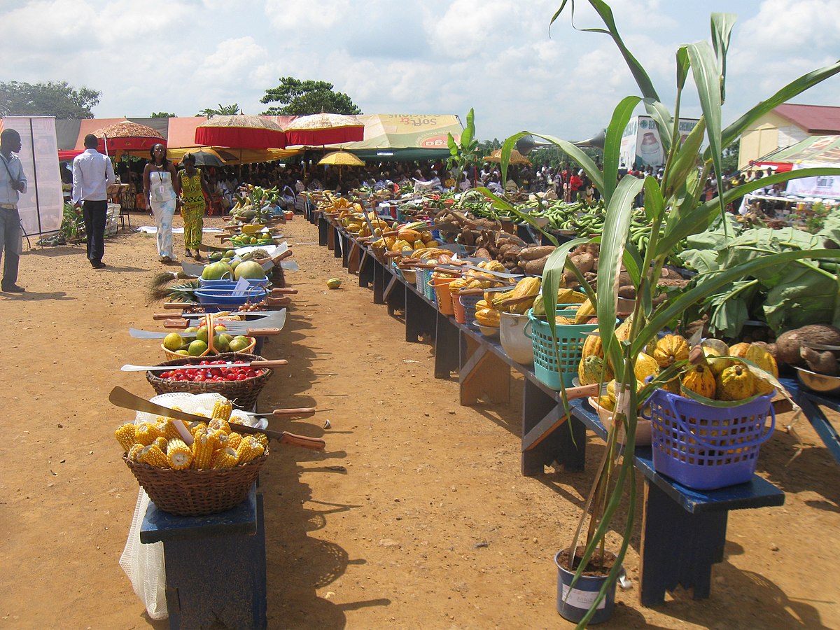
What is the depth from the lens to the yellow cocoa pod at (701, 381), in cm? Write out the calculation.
Opposite edges: (681, 383), (716, 383)
Physical size across the line of sight ≈ 11.8 cm
Size in the image = 716 - 681 = 35 px
Focal length ≈ 700 px
Depth = focal length * physical size / size in the image = 700 * 11.8 / 35 = 236.0 cm
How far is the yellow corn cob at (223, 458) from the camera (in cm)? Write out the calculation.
Opposite edges: (213, 459), (237, 459)
Physical size across the line of sight ≈ 8.3 cm
Size in the image = 237 - 213 = 24 px
Depth = focal length * physical size / size in the image = 700 * 8.3 / 24 = 242.1 cm
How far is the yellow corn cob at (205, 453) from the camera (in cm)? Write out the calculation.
Opposite edges: (205, 431), (198, 469)
Physical size across the line of sight ≈ 12.9 cm
Size in the image = sqrt((205 - 198)^2 + (469 - 431)^2) = 39 px
Depth = focal length * physical size / size in the image = 700 * 12.9 / 39 = 231.5 cm
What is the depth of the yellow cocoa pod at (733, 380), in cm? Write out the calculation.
Opposite edges: (716, 382), (755, 382)
Physical size across the line of sight ≈ 12.9 cm
Size in the image = 755 - 716 = 39 px
Depth = focal length * physical size / size in the image = 700 * 12.9 / 39 = 231.5 cm
